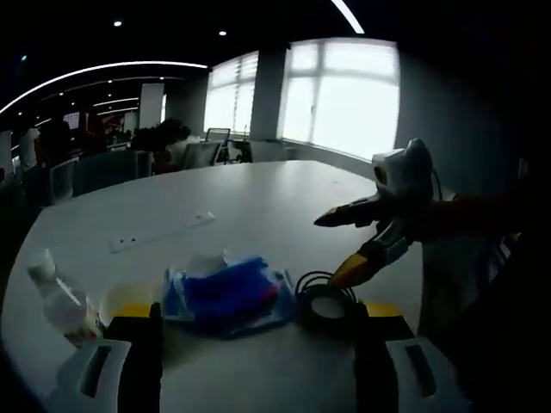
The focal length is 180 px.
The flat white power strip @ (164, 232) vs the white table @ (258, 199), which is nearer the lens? The flat white power strip is in front.
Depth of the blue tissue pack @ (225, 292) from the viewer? The blue tissue pack @ (225, 292) sits about 260 mm away.
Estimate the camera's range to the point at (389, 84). That's 1355 mm.
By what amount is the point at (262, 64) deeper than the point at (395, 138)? That's about 796 mm.
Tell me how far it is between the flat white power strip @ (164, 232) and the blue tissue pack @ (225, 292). ~251 mm
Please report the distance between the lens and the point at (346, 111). About 1906 mm.
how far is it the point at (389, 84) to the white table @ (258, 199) 2200 mm or so.
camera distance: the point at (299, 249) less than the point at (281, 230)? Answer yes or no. yes
